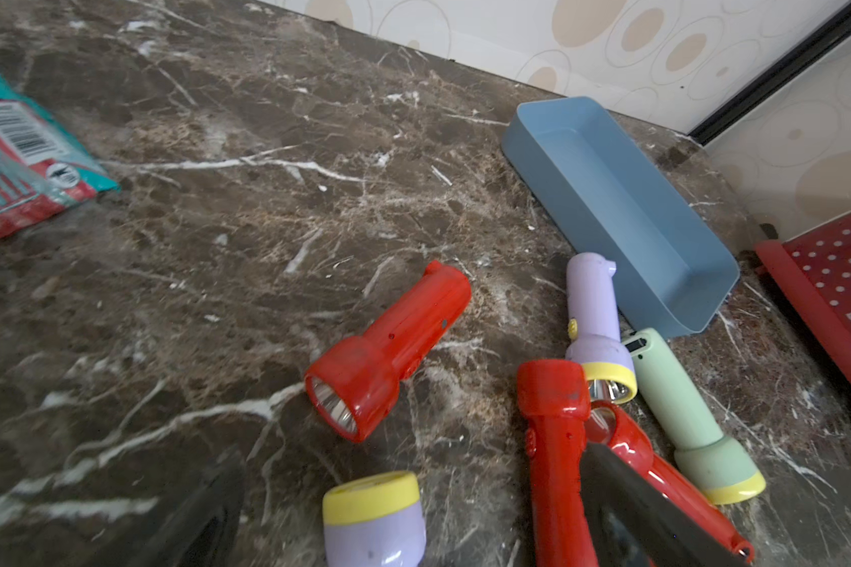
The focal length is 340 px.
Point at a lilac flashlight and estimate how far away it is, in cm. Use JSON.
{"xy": [596, 350], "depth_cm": 24.8}
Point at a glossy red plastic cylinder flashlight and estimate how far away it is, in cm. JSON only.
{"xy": [552, 386], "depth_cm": 21.8}
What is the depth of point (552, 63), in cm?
52.7
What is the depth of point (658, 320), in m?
0.301
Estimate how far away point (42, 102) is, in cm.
21.4
